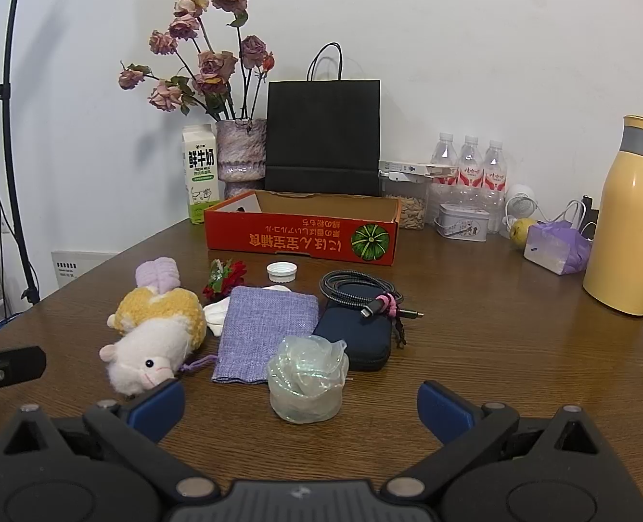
How far away from the viewer does the purple cloth pouch at x=268, y=331 sit?
0.339 metres
Estimate the camera's range to the tin at x=463, y=223.
0.715 metres
How far does the camera sit from the white bottle cap at x=282, y=271?
0.482 metres
Ranking the dark blue case at x=357, y=336 and the open red cardboard box at x=302, y=235 by distance from the camera, which comes out farther?
the open red cardboard box
The surface at x=436, y=458: more than 0.1 metres from the lens or not?
no
